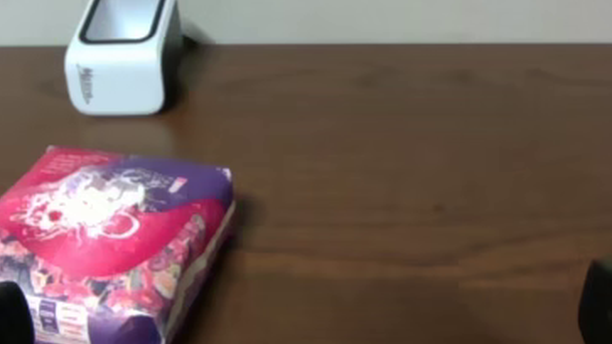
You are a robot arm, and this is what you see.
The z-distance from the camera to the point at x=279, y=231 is 14.0 inches.
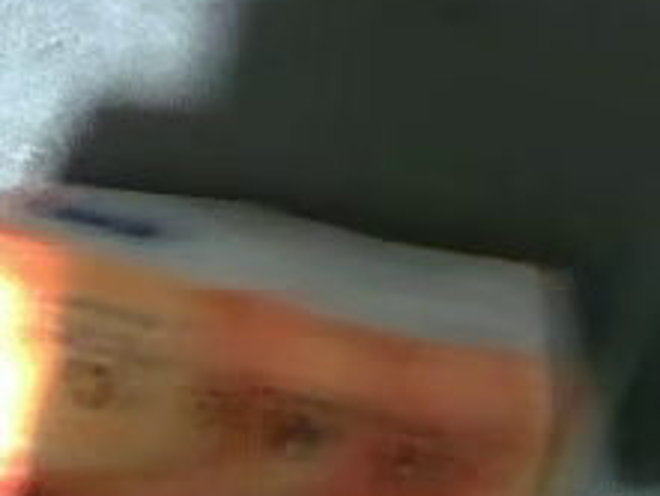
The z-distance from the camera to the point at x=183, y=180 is 3.9 inches.
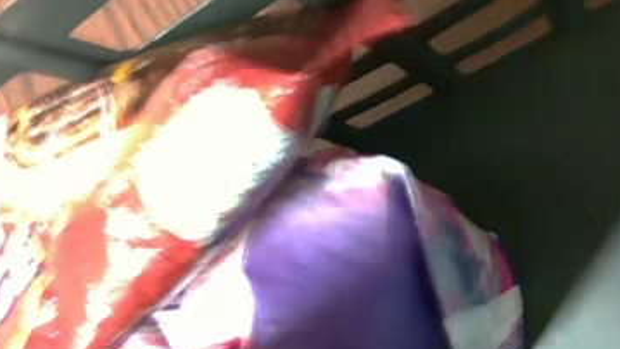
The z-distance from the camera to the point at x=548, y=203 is 6.6 inches.
